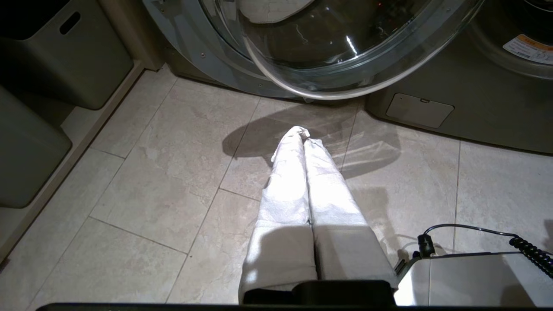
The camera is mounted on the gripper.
the point at <182, 211> depth (from camera):
0.808 m
farther from lens, the point at <210, 49> or the point at <193, 105>:
the point at <193, 105>
the point at <230, 192> camera distance:
0.831 m
distance from camera to the point at <328, 125>:
0.927 m
measured depth of the point at <4, 163>:
0.692 m
the point at <42, 132> z distance from camera:
0.756 m
Euclidean distance the point at <4, 163> to the point at <42, 132>:
0.113 m
